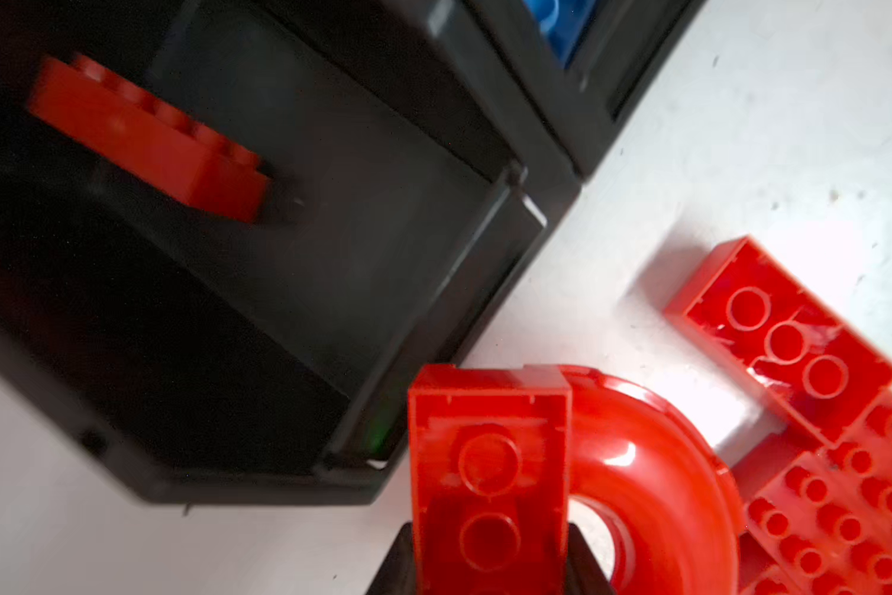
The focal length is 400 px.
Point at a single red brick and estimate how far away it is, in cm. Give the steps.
Pixel: (148, 140)
Endpoints: (130, 173), (169, 104)
Apparent span = √((169 − 130)² + (173 − 104)²) = 79 px
True span ≈ 2.4 cm
Distance = focal length × true span / apparent span = 400 × 2.4 / 79 = 12.2 cm
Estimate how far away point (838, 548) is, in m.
0.13
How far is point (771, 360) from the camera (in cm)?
13.2
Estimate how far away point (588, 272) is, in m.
0.15
